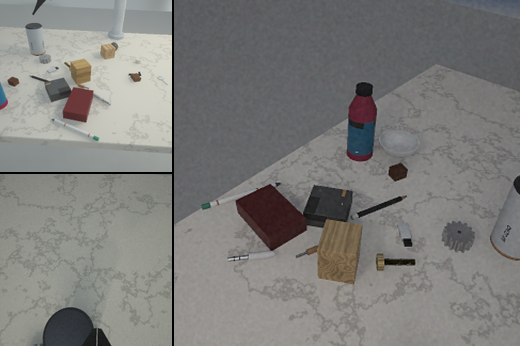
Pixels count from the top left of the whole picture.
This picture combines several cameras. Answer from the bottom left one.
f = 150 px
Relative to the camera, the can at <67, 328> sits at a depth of 7.3 inches.
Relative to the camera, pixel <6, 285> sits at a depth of 13.9 inches.
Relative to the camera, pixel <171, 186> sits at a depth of 18.2 inches.
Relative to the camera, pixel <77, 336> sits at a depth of 7.1 inches.
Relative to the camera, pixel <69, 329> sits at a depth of 7.3 inches.
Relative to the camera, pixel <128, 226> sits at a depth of 15.9 inches.
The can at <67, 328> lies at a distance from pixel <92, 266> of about 7.4 inches.
